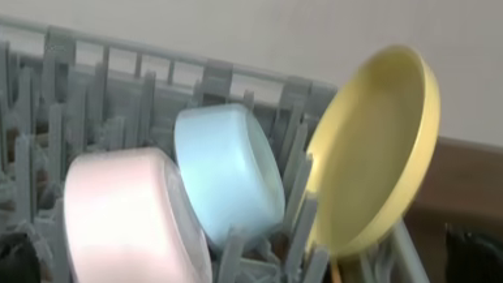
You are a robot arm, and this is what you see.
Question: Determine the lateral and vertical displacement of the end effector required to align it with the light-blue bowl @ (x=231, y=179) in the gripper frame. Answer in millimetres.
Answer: left: 3 mm, down: 99 mm

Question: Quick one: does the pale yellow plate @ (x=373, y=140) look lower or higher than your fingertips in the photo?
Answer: higher

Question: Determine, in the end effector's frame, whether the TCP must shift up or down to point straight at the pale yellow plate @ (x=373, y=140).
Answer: down

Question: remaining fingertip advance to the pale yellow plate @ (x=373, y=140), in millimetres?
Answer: 241 mm

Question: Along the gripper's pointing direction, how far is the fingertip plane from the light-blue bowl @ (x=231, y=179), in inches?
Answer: 6.4 in

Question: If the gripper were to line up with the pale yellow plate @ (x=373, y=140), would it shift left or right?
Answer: right

